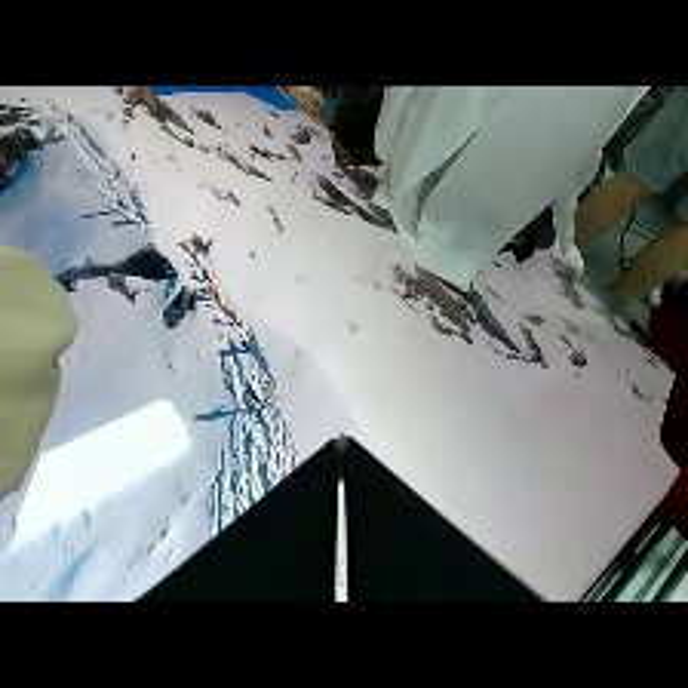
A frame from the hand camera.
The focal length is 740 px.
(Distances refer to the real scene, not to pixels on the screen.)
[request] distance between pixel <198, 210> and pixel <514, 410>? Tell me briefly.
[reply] The distance is about 44.0 cm.
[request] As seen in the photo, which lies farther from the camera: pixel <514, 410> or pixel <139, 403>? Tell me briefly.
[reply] Pixel <514, 410> is the more distant one.
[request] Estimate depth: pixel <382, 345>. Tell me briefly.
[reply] It's roughly 84.8 cm from the lens.
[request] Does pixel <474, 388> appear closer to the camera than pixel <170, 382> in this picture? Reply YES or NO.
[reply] NO
